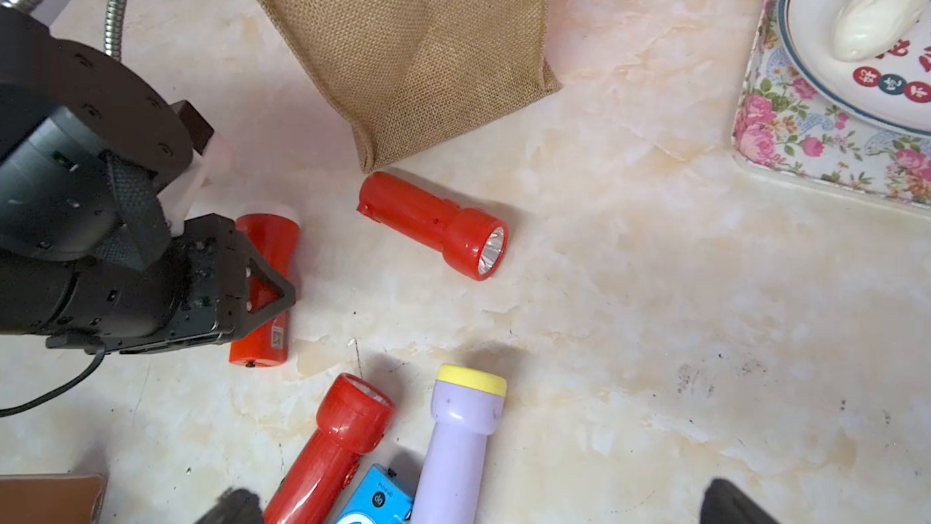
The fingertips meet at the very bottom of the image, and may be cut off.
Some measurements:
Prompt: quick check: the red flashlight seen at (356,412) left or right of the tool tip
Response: left

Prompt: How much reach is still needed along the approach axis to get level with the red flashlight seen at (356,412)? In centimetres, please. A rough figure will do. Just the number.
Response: 15

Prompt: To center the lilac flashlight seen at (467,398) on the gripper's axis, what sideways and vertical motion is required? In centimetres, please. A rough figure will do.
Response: left by 1 and down by 10

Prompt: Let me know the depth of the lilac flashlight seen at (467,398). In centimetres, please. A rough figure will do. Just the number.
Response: 27

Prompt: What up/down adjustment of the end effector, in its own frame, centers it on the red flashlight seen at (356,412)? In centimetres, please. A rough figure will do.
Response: down by 12

